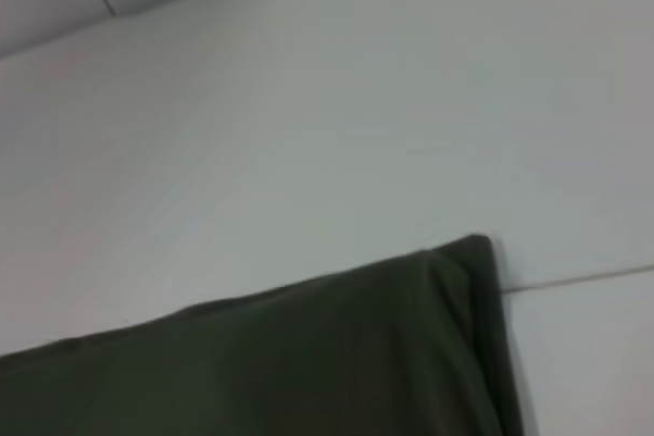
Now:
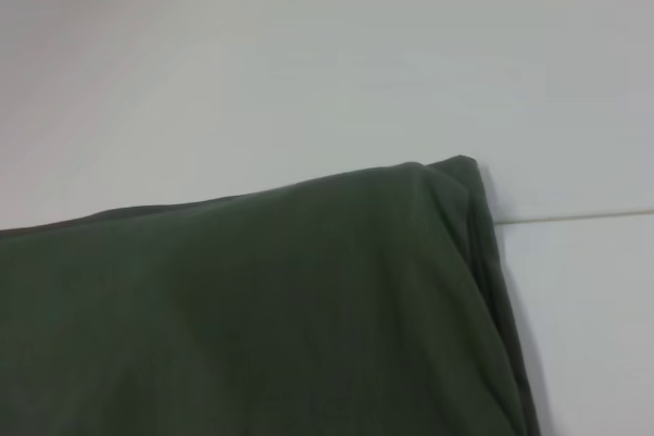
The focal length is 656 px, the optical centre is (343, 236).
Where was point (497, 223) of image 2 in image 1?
[505, 292]
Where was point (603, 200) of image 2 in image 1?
[599, 263]
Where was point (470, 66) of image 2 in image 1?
[484, 137]
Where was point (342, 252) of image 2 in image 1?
[369, 337]
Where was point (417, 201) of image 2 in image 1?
[427, 286]
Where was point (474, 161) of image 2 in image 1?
[485, 238]
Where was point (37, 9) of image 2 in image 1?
[123, 122]
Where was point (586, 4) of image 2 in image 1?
[591, 58]
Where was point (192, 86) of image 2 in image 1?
[249, 184]
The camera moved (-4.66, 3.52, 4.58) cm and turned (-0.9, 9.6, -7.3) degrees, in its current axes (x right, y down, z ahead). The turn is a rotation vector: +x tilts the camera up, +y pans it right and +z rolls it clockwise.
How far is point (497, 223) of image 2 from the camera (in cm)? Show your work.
In image 1: (505, 292)
Lens distortion: small
Corrected for the turn = (505, 292) rotated by (0.9, -9.6, 7.3) degrees = (385, 293)
Shift in x = 385 - 497 = -112 px
Pixels from centre = 385 - 343 = 42 px
Depth = (focal length × move right - pixels from centre × move ahead) / shift = (656 × (-4.66) - 42 × 4.58) / (-112) = (-3056.96 - 192.36) / (-112) = -3249.32 / (-112) = 29.0 cm
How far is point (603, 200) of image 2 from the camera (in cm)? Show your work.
In image 1: (599, 263)
Lens distortion: small
Corrected for the turn = (599, 263) rotated by (0.9, -9.6, 7.3) degrees = (475, 276)
Shift in x = 475 - 603 = -128 px
Pixels from centre = 475 - 343 = 132 px
Depth = (focal length × move right - pixels from centre × move ahead) / shift = (656 × (-4.66) - 132 × 4.58) / (-128) = (-3056.96 - 604.56) / (-128) = -3661.52 / (-128) = 28.6 cm
